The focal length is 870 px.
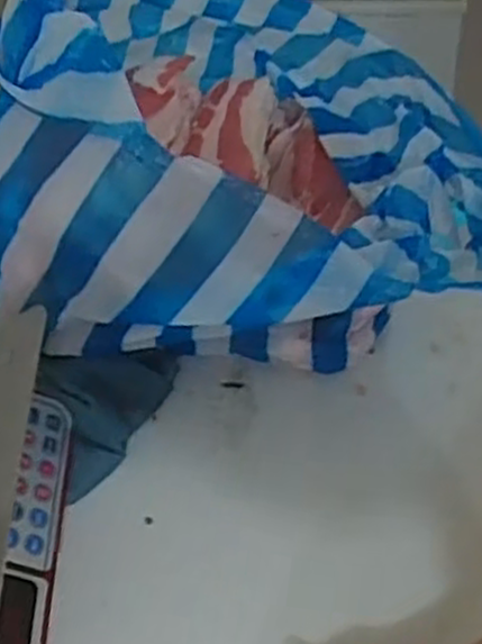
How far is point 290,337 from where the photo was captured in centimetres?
65.1

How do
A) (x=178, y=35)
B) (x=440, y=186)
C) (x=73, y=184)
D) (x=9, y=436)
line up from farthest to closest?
(x=178, y=35), (x=440, y=186), (x=73, y=184), (x=9, y=436)

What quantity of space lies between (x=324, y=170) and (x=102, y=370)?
23.4cm

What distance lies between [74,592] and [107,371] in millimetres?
168

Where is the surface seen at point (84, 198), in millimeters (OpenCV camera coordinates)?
(-106, -84, 580)

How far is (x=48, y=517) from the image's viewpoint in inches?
23.54

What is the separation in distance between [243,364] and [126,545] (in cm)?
17.5

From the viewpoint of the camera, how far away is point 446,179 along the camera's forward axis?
0.674 metres

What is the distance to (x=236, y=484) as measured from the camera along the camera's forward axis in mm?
661

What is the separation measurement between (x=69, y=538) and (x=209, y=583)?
0.104 meters

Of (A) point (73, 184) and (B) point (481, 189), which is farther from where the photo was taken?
(B) point (481, 189)

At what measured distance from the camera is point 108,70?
54.3 cm

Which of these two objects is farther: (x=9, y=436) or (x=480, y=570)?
(x=480, y=570)

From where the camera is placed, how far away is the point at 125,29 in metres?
0.687

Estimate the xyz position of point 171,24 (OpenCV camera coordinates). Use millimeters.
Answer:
(-58, -247, 706)

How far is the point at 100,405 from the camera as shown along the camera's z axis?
26.07 inches

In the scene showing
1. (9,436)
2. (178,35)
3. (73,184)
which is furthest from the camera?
(178,35)

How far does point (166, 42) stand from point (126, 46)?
0.126 ft

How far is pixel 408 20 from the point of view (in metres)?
1.117

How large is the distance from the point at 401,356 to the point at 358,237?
0.555 ft

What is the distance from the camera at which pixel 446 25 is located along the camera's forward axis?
1.134 m

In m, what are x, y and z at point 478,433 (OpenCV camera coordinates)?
(0.190, 0.089, 0.704)

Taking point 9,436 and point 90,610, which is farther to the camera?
point 90,610
